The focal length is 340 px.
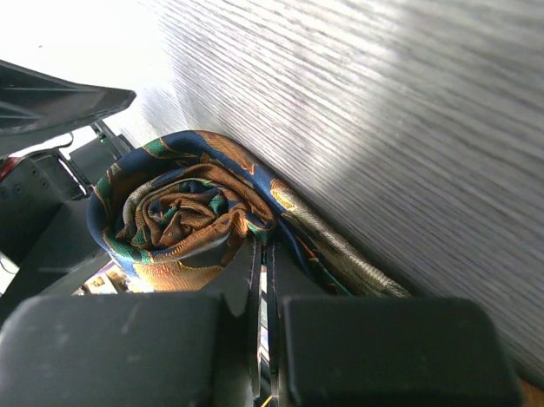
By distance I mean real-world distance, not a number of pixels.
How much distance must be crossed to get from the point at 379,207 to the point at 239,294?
4.0cm

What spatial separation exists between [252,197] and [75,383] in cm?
9.7

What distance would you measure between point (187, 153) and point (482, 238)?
113mm

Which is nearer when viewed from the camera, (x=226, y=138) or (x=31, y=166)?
(x=226, y=138)

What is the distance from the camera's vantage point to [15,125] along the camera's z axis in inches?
5.12

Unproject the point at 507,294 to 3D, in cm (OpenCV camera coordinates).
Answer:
(4.6, 1.8, 6.6)

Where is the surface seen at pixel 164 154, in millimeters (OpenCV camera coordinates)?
(-45, -21, 143)

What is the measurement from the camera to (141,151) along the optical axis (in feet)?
0.465

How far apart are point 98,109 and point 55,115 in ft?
0.054

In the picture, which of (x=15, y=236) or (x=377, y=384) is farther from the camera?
(x=15, y=236)

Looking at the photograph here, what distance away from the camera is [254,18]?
0.077 metres

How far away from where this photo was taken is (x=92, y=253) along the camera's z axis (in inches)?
7.27

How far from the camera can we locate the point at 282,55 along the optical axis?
7.7 centimetres

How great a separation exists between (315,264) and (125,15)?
0.430 feet

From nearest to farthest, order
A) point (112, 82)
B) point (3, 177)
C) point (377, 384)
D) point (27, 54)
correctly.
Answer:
1. point (377, 384)
2. point (3, 177)
3. point (112, 82)
4. point (27, 54)

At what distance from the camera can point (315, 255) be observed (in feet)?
0.382

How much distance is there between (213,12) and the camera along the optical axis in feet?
0.292

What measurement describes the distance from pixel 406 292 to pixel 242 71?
0.077m

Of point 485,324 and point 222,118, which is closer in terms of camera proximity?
point 485,324

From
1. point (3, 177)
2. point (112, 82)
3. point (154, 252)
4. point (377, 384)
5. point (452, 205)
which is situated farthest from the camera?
point (112, 82)

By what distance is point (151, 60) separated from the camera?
0.153 meters

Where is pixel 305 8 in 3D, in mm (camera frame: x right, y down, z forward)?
(6, -37, 63)

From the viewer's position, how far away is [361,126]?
0.070 metres
